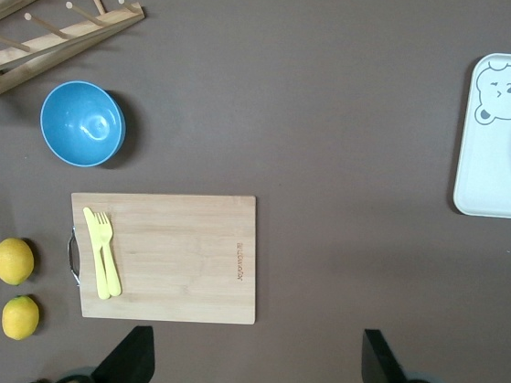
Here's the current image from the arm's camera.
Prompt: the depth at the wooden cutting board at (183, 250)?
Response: 63.6 cm

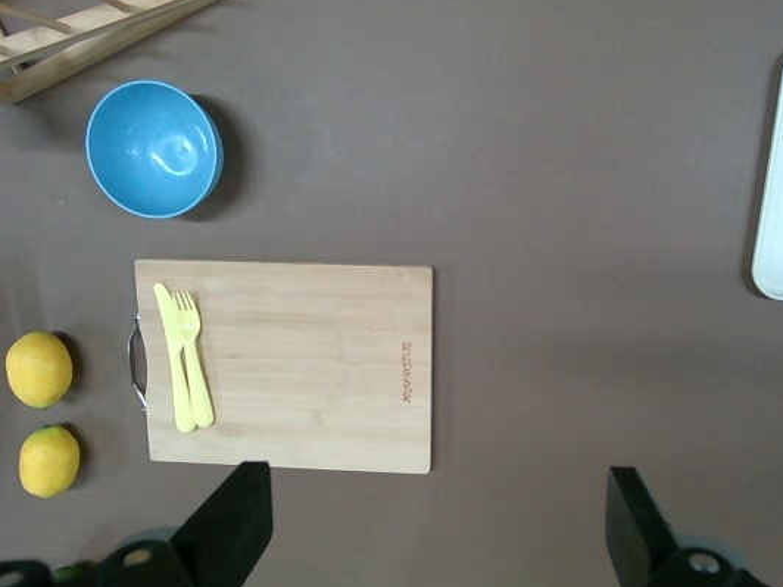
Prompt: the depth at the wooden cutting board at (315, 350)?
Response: 63.2 cm

